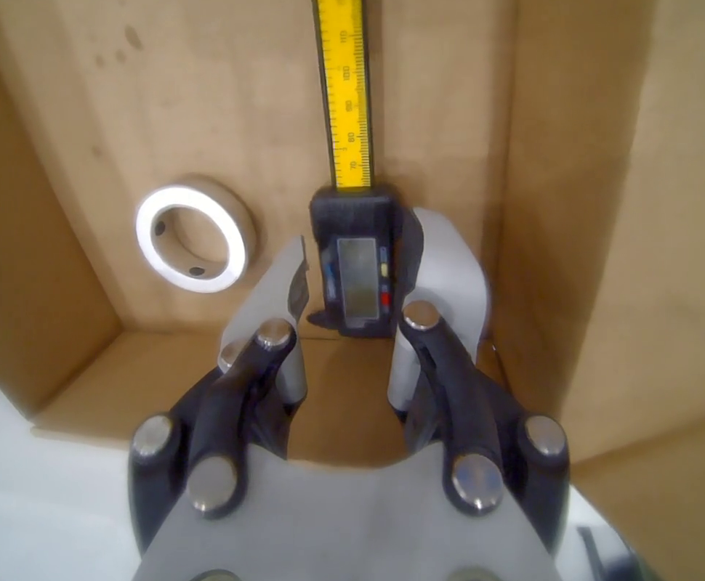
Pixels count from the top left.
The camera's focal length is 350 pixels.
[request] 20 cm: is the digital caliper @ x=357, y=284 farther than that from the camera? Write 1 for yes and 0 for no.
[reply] 0
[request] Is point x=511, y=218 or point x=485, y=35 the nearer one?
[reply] Point x=485, y=35, I think.
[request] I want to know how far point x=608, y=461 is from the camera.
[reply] That's 11.0 cm.
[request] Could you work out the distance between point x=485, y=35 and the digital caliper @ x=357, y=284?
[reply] Close to 9.3 cm.
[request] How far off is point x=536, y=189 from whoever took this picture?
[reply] It's roughly 9.9 cm from the lens.
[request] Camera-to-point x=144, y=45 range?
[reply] It's about 11.6 cm away.
